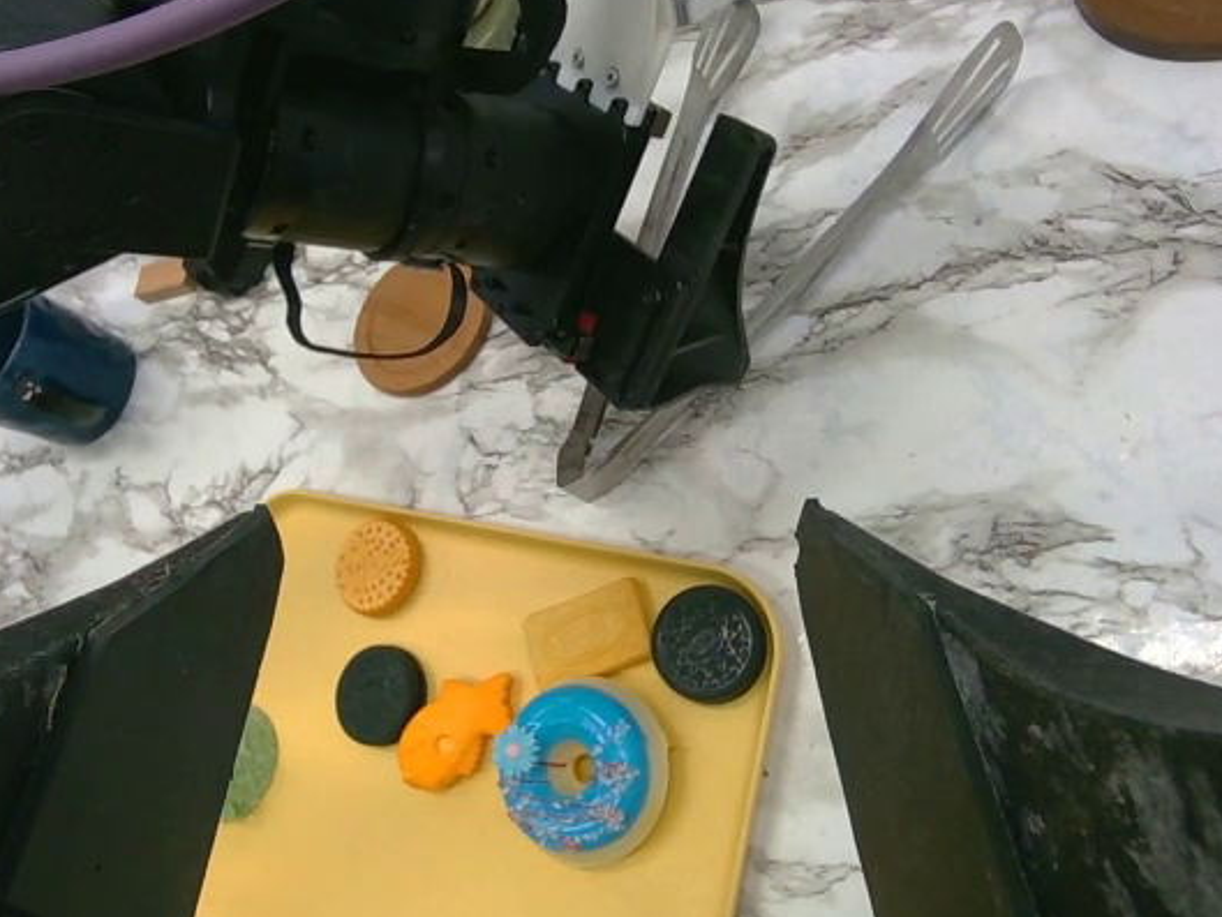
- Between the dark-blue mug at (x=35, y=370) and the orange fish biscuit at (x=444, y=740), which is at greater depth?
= dark-blue mug
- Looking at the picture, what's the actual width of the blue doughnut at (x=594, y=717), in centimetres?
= 6.4
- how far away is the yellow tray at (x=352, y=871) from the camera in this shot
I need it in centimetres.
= 40.7
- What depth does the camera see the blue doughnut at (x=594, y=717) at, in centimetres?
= 34.9
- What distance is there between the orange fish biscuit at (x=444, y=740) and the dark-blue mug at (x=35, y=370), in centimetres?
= 35.8
